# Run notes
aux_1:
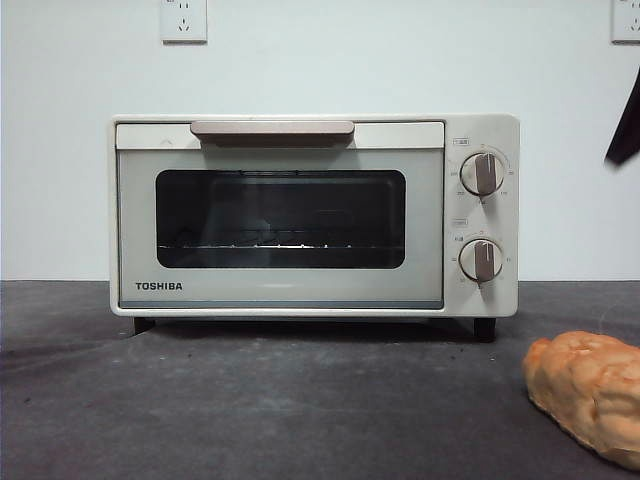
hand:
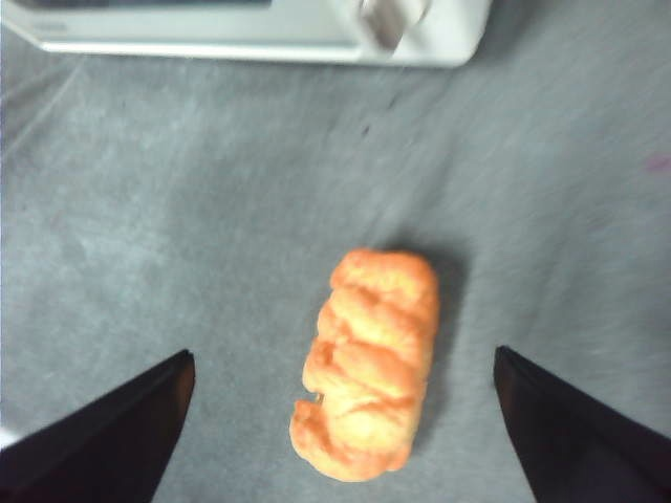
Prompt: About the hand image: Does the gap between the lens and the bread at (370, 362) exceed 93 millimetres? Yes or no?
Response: yes

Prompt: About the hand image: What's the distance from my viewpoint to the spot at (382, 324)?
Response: 211 millimetres

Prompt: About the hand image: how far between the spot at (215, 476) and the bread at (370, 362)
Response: 131 millimetres

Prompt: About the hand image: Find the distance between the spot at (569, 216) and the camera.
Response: 234 millimetres

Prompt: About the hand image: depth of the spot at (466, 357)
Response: 234 millimetres

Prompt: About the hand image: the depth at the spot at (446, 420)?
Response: 230 millimetres

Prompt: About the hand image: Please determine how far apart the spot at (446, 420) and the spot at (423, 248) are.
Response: 88 millimetres

